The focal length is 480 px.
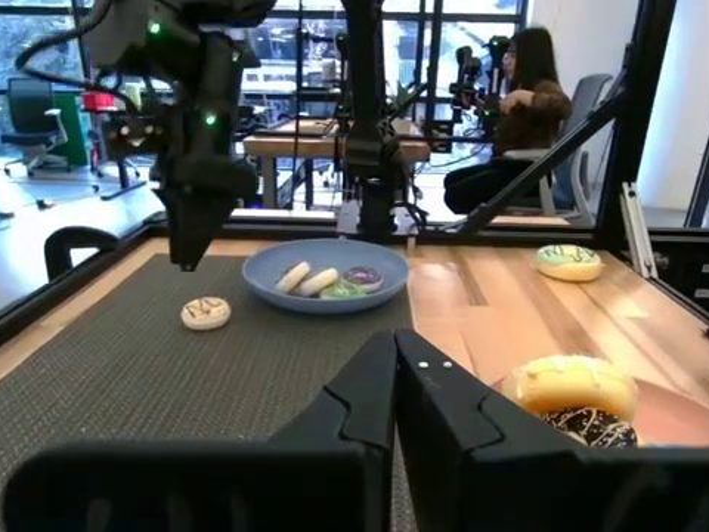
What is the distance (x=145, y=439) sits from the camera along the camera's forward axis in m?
0.334

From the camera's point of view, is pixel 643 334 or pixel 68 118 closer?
pixel 643 334

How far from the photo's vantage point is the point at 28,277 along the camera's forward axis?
2.864 meters

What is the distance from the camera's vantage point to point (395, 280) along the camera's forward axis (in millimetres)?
584

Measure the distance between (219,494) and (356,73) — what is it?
67.1 centimetres

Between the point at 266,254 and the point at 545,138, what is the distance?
222.7cm

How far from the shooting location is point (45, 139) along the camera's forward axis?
4.475 m

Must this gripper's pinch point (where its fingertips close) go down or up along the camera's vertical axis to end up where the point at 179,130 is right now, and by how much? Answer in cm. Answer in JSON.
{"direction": "up", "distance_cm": 13.1}

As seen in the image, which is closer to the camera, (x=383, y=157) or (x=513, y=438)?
(x=513, y=438)

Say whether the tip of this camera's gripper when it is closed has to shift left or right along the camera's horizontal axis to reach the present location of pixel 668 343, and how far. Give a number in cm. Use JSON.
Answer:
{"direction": "right", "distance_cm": 31.2}

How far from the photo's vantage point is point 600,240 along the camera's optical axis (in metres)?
0.772

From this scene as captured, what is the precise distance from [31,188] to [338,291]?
5086 mm

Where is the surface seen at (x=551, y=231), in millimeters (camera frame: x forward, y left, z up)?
(808, -333, 59)

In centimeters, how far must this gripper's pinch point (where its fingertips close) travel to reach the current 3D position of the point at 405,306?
44.9

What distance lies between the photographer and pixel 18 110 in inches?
170.50

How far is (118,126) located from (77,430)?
0.234 metres

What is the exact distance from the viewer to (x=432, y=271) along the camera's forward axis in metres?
0.669

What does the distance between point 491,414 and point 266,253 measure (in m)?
0.594

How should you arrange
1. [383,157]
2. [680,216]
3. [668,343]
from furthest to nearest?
[680,216] → [383,157] → [668,343]

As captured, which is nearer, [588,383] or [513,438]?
[513,438]

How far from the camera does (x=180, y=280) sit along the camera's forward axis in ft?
2.008

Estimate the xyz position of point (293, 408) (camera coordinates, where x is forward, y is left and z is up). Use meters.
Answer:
(0.373, 0.048, -0.111)

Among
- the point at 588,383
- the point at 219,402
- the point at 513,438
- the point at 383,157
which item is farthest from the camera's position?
the point at 383,157

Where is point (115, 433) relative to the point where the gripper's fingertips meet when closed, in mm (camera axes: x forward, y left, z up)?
(230, 181, -100)

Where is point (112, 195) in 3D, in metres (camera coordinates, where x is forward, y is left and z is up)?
(4.454, 2.256, 0.655)

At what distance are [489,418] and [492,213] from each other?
28.98 inches

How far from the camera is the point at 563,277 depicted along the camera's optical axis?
64.2 centimetres
